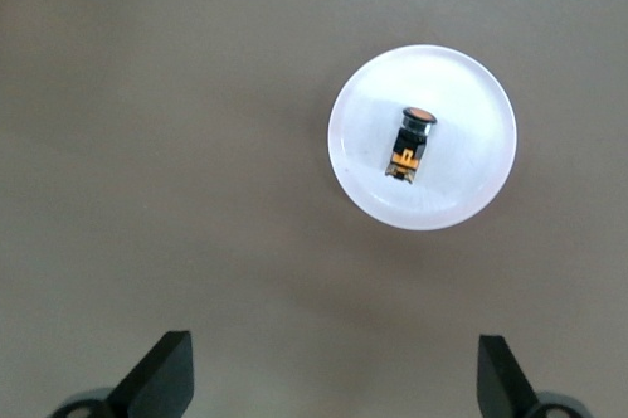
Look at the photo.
the component at (417, 122) depth along approach from the fingertips - 30 centimeters
the component at (417, 122) lateral displacement relative to the gripper - 6 centimeters right
the component at (417, 122) vertical displacement from fingertip boresight, wrist camera - 7 centimeters up
